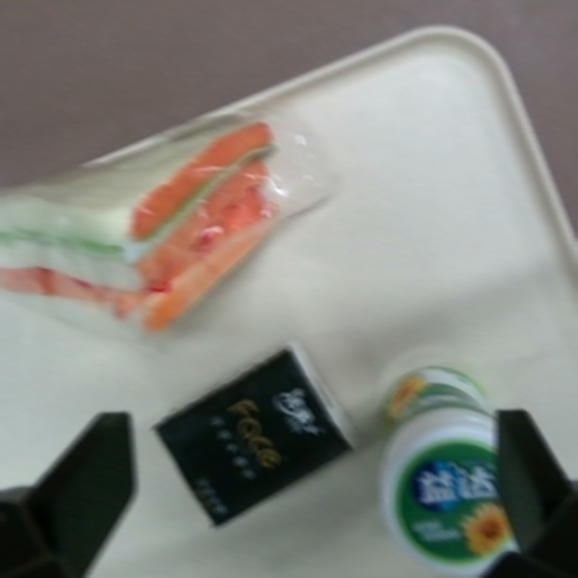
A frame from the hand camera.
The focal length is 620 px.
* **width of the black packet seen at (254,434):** 7 cm
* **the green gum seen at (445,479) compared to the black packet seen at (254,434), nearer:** The green gum
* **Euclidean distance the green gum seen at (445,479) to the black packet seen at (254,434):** 9 cm
